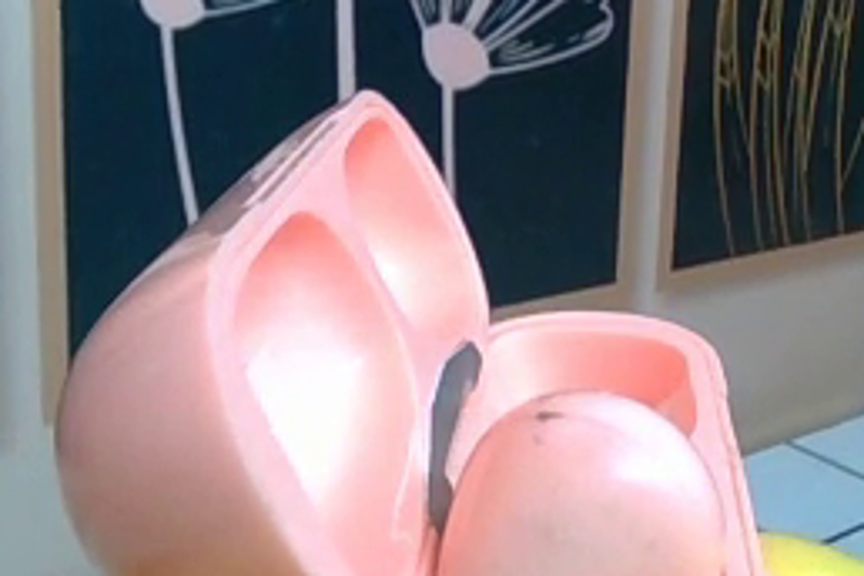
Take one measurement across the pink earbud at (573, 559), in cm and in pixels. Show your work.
Physical span: about 1.5 cm
Endpoints: (440, 559), (721, 559)
Apparent span = 721 - 440 = 281 px
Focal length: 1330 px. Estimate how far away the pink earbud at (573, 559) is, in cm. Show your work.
Distance from the camera = focal length * physical span / apparent span = 1330 * 1.5 / 281 = 7.1 cm
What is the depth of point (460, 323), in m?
0.10
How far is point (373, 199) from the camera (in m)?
0.10
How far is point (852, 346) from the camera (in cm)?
90.0
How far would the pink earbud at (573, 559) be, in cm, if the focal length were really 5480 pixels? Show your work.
Distance from the camera = focal length * physical span / apparent span = 5480 * 1.5 / 281 = 29.3 cm
